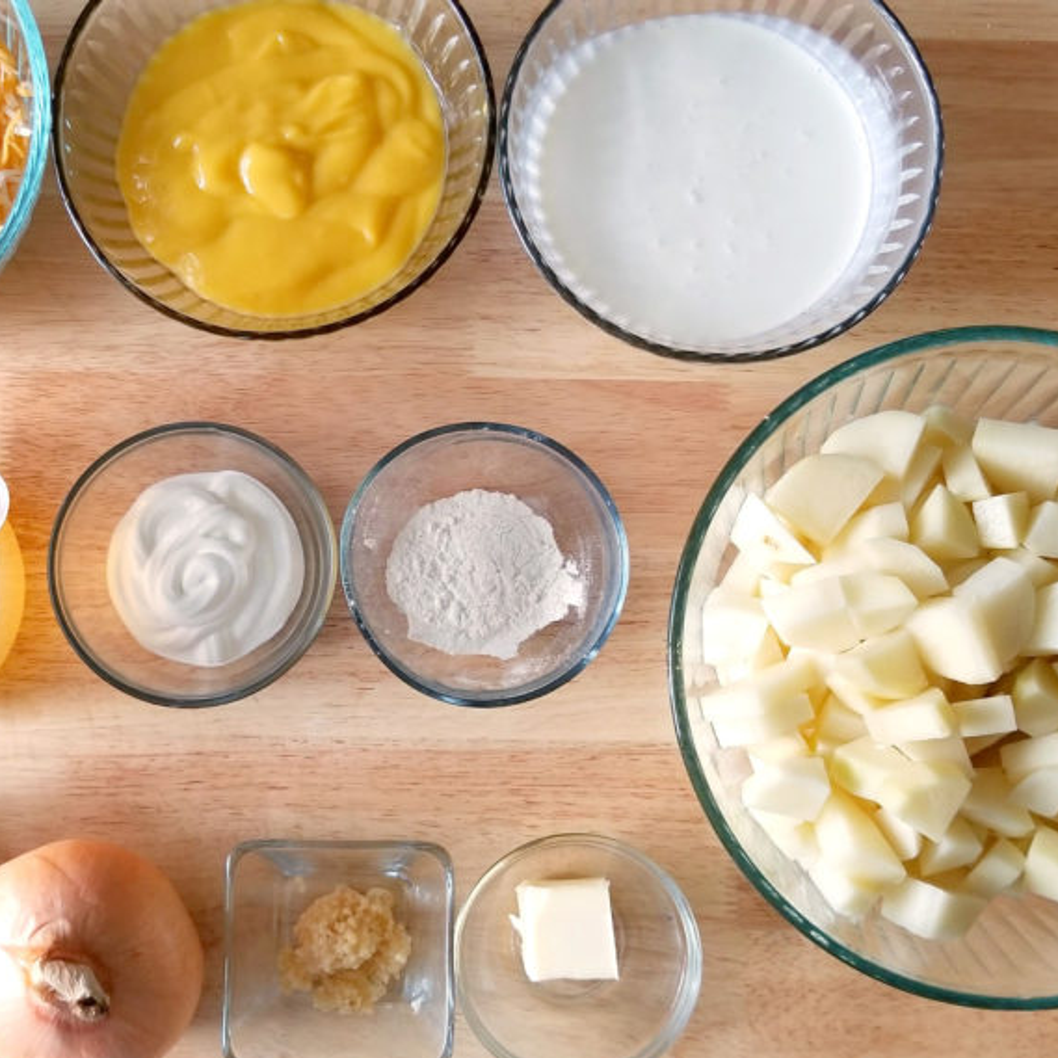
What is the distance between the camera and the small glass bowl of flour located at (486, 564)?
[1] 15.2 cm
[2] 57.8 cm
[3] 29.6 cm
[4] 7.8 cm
2
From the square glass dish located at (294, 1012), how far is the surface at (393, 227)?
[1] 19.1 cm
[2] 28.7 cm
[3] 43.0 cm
2
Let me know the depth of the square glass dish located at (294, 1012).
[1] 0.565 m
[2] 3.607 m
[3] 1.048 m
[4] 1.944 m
1
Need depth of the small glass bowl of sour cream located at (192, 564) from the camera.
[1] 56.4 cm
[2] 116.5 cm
1
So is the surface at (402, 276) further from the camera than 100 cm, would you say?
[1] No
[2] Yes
1
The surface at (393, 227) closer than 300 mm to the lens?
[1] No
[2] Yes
1
